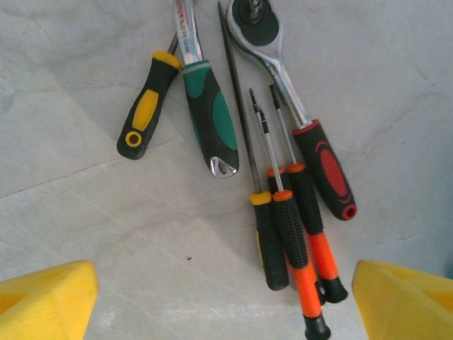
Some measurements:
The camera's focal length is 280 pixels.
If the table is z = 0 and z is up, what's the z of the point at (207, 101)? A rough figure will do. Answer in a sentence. Its height is 2 cm.
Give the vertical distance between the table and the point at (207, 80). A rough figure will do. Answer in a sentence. Its height is 2 cm.
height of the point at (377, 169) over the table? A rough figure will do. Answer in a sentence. Its height is 0 cm.
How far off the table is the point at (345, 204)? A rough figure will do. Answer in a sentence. It's 2 cm up.
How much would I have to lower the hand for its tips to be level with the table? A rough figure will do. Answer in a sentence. The drop is 8 cm.
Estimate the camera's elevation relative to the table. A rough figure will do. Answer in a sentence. It's 17 cm up.
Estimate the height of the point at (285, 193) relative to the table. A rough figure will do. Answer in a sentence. Its height is 2 cm.
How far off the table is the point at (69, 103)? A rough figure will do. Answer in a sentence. It's 0 cm up.
